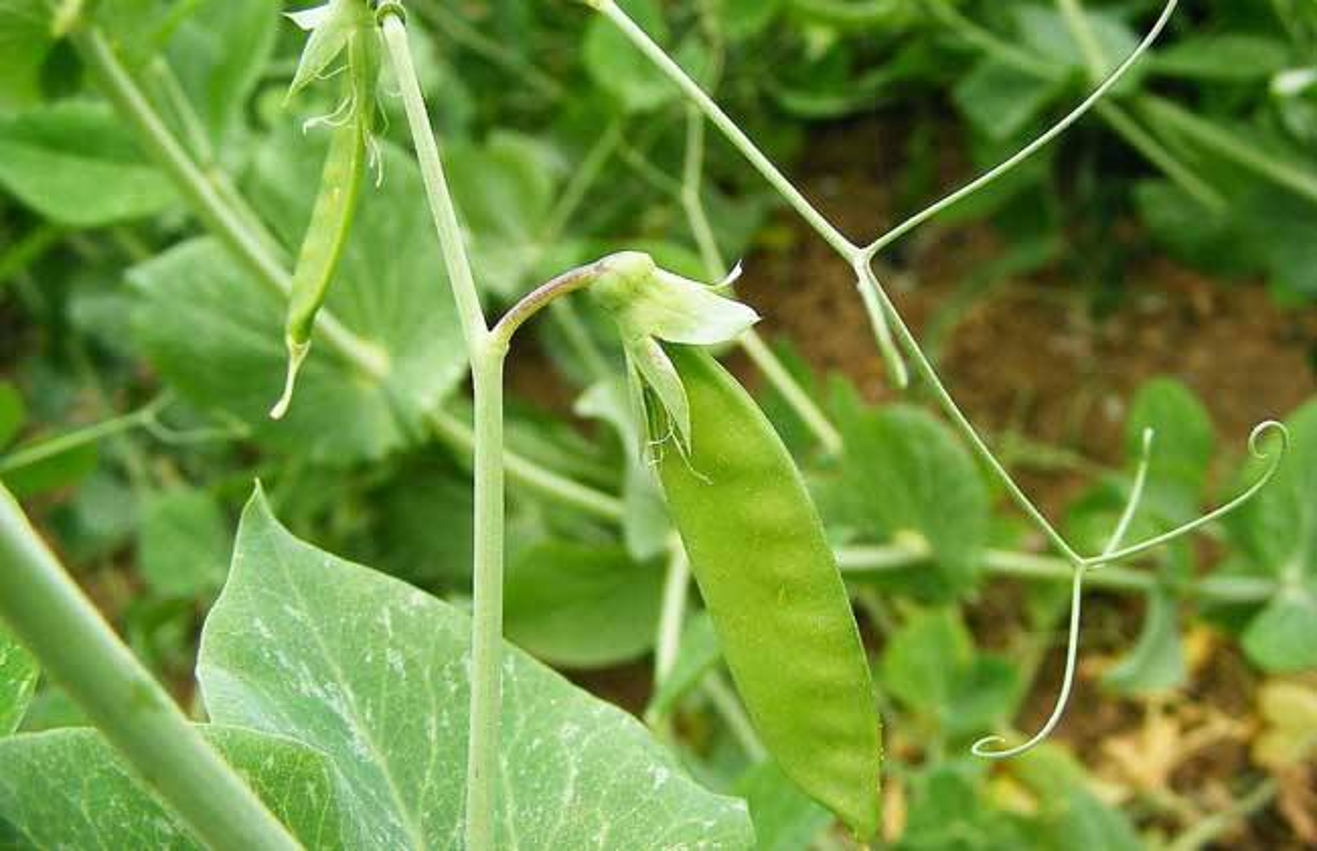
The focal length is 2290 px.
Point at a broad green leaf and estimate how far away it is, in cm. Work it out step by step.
Position in the image: (365, 298)
Edges: (138, 327), (454, 315)
Size in pixels = sqrt((454 - 138)^2 + (327 - 315)^2) = 316 px
True size: about 5.7 cm
Distance = focal length * true size / size in pixels = 2290 * 5.7 / 316 = 41.3 cm
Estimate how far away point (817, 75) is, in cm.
52.9
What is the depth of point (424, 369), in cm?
40.6
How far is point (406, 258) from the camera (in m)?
0.404
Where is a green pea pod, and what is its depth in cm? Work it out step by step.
Position in the image: (772, 594)
Edges: (683, 347), (862, 837)
Size in pixels = sqrt((862 - 683)^2 + (837 - 347)^2) = 522 px
True size: about 5.9 cm
Distance = focal length * true size / size in pixels = 2290 * 5.9 / 522 = 25.9 cm
